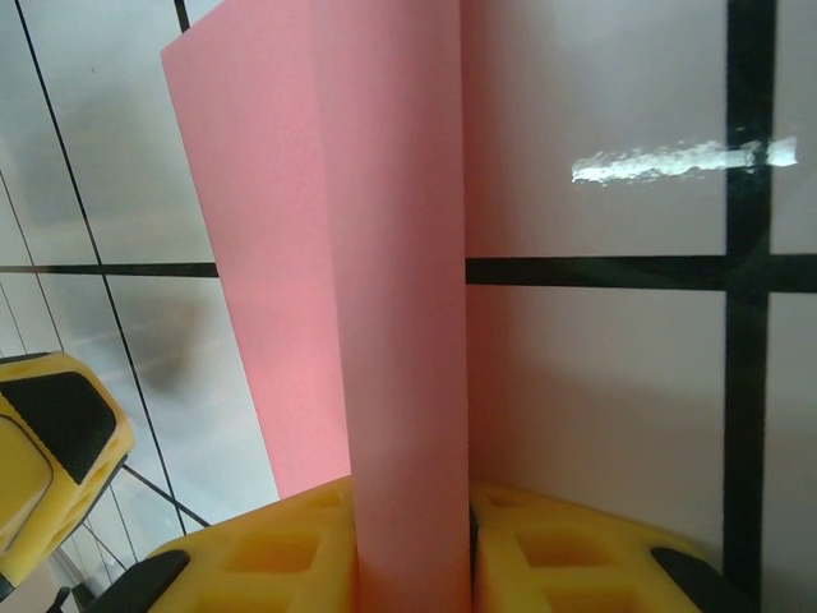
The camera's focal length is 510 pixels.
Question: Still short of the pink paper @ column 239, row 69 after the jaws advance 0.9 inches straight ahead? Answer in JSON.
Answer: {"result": true}

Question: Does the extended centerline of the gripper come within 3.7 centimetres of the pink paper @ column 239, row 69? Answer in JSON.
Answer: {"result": false}

